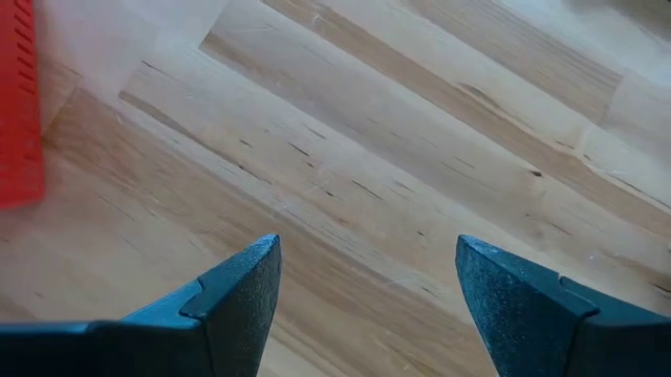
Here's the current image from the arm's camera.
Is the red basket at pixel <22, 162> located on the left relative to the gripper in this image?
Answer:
yes
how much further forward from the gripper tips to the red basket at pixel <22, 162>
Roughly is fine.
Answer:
Around 6 centimetres to go.
